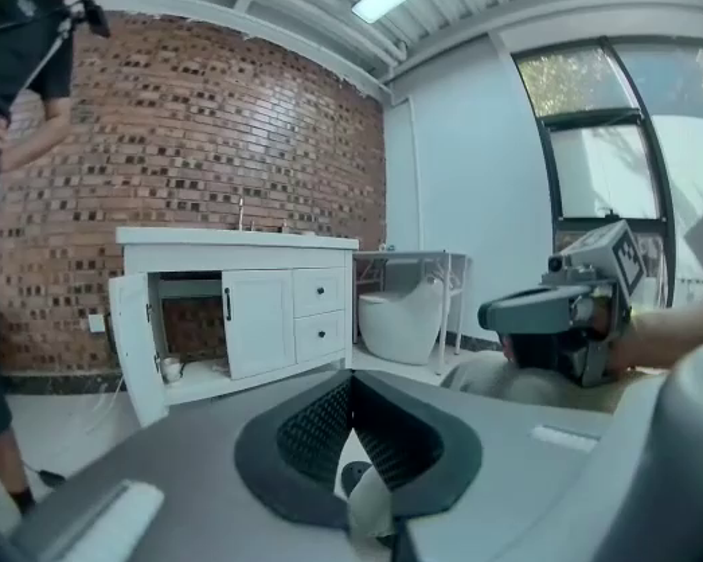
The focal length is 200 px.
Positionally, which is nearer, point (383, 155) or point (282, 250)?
point (282, 250)

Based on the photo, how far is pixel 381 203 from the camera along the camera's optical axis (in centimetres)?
190.5

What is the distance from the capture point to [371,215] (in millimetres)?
1834

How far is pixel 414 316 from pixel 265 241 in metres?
0.927

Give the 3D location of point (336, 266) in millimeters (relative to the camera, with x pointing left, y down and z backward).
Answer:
(74, -71, -1014)

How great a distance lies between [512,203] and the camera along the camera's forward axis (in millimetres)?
1124

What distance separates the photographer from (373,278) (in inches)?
71.85

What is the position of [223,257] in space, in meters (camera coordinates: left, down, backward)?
(0.469, -0.084, -0.674)

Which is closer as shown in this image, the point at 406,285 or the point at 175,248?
the point at 175,248

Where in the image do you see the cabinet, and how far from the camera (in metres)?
(238, 322), 0.730 metres

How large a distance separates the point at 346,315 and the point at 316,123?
148.6 cm

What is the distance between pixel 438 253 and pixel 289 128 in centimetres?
133.2

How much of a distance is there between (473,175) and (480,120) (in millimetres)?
479

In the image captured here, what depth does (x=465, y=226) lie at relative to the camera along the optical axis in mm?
1395

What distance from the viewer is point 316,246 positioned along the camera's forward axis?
90.0cm

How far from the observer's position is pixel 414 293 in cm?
119.9

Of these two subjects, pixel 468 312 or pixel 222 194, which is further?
pixel 468 312

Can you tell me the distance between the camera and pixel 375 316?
1314mm
